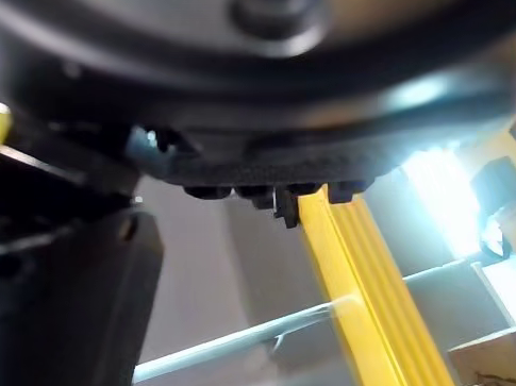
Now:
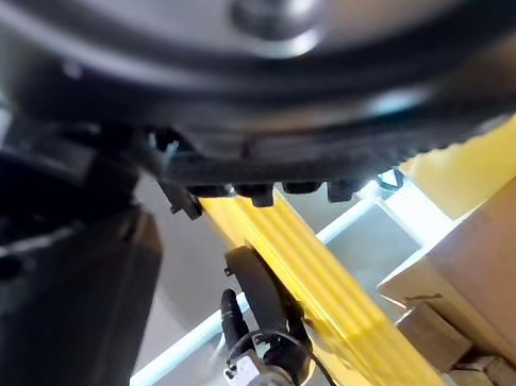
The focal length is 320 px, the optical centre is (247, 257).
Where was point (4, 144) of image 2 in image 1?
on the gripper
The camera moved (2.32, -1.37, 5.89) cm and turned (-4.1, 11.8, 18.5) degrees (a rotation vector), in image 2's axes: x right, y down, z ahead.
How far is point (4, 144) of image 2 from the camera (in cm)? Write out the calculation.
Match in image 1: it moves with the camera, so can't triangulate
Depth: about 5.0 cm
